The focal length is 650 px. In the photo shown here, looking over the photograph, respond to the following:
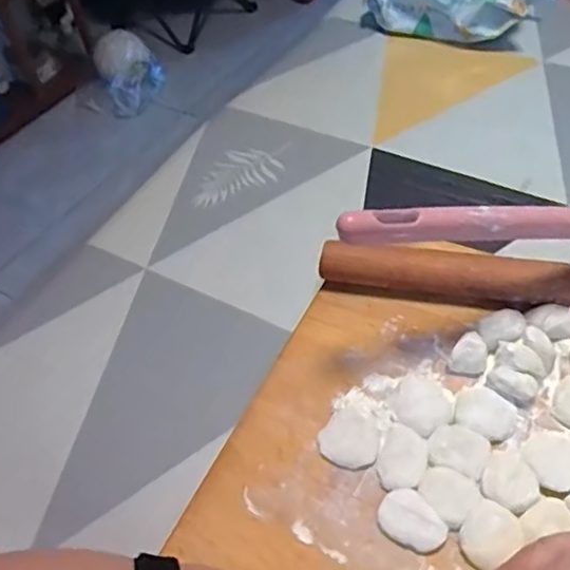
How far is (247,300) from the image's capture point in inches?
22.83

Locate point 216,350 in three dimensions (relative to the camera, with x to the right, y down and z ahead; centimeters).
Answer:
(-5.2, 5.0, 49.2)

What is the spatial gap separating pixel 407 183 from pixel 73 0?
6.639 ft

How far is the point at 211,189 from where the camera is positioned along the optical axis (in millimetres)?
606

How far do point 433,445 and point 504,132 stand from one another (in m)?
0.368

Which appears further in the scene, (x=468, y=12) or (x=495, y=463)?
(x=468, y=12)

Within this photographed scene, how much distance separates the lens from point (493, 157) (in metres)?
0.605

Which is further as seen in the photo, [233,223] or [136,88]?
[136,88]

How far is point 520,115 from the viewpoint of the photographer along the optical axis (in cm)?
64.6

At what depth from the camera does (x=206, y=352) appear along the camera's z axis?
1.610 ft

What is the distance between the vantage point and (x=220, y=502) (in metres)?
0.387

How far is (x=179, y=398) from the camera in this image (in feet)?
1.570

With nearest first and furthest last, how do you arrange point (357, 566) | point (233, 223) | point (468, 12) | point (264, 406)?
point (357, 566), point (264, 406), point (233, 223), point (468, 12)

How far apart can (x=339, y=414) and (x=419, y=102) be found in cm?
41.3

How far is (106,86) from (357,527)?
75.16 inches

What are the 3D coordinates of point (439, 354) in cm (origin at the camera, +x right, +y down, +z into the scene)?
(10.6, 4.8, 44.0)

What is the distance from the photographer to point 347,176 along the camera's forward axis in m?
0.597

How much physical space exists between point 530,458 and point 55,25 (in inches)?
95.47

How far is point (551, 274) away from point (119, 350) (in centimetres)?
31.5

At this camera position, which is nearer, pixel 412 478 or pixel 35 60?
pixel 412 478

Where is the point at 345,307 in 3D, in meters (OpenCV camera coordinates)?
(0.045, 0.017, 0.474)

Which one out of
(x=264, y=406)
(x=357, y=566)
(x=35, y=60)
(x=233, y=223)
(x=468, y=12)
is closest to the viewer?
(x=357, y=566)

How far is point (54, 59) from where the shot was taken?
2083 mm
